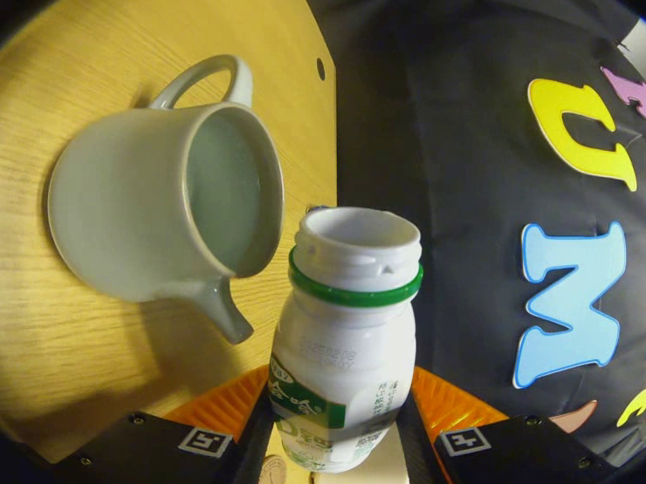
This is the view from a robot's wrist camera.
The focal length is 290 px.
> Range to the spot at (294, 378)?
Looks like 8 cm.
> Which is nearer to the camera, would you say: the spot at (419, 228) or the spot at (237, 360)?
The spot at (237, 360) is closer.
> Where along the depth axis is the spot at (543, 233), counting from the camera?
Around 41 cm.
> Need depth of the spot at (526, 153) from the camera.
About 44 cm.
> What's the depth of the spot at (340, 325) in this frame?
I'd estimate 7 cm.
> How far is the spot at (419, 228) away from the spot at (406, 424)?
They're about 47 cm apart.
